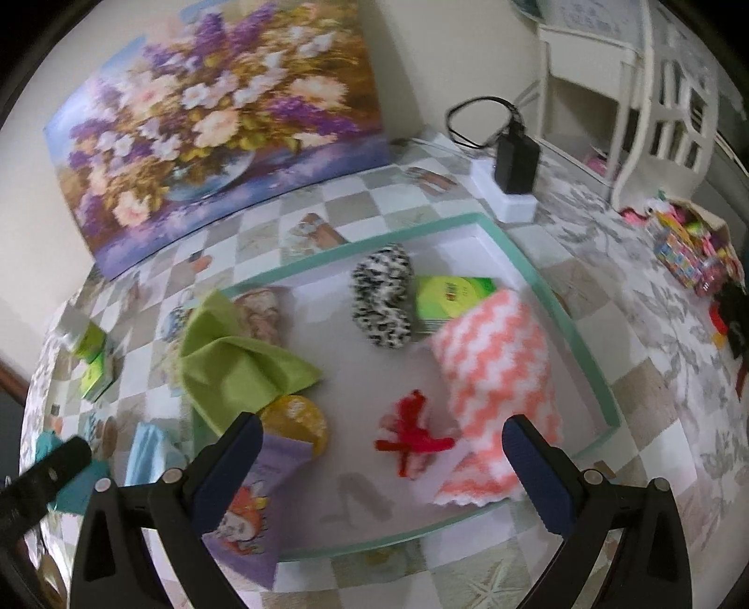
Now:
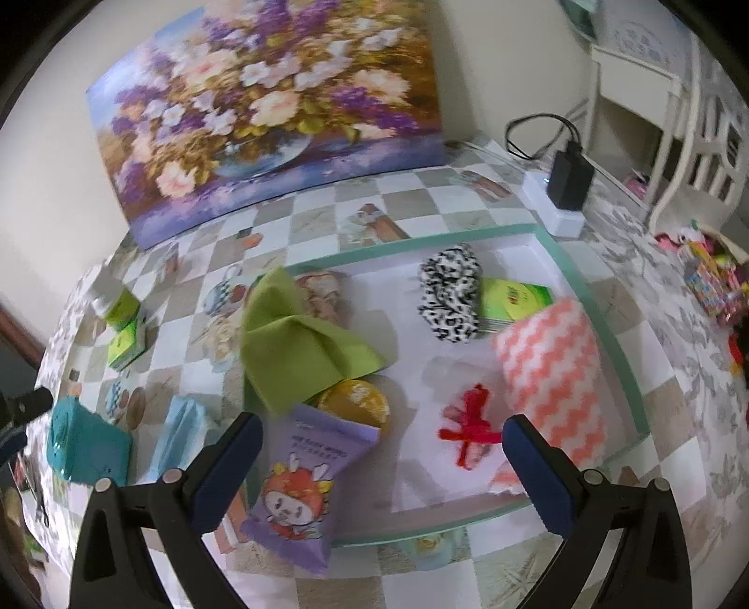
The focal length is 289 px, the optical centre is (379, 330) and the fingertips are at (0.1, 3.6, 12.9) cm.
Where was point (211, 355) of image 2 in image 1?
[169, 380]
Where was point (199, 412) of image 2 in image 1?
[159, 436]
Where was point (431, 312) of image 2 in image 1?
[365, 318]
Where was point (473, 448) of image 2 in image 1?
[412, 457]
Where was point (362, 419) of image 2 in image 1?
[296, 434]
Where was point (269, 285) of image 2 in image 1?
[204, 308]
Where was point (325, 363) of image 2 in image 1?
[261, 381]
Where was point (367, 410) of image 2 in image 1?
[304, 425]
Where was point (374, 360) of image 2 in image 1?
[307, 373]
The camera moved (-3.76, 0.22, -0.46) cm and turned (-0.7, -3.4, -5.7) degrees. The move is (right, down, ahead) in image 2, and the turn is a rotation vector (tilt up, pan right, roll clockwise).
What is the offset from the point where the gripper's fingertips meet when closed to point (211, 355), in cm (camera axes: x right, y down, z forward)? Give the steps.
In image 1: (169, 380)
Lens distortion: too large to triangulate
Depth ≈ 25.5 cm
Right of the camera ≈ -17.0 cm
Down from the camera ≈ 2.5 cm
From the fingertips = (right, down, depth) − fingertips = (-17.0, 2.5, 25.5) − (0.1, 3.6, 12.9) = (-17.1, -1.1, 12.6) cm
Would the fingertips close on that exact spot? no
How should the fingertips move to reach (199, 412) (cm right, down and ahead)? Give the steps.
In image 1: (159, 436)
Lens distortion: too large to triangulate
Depth ≈ 20.1 cm
Right of the camera ≈ -15.1 cm
Down from the camera ≈ 6.9 cm
From the fingertips = (right, down, depth) − fingertips = (-15.1, 6.9, 20.1) − (0.1, 3.6, 12.9) = (-15.2, 3.3, 7.2) cm
Would the fingertips close on that exact spot? no
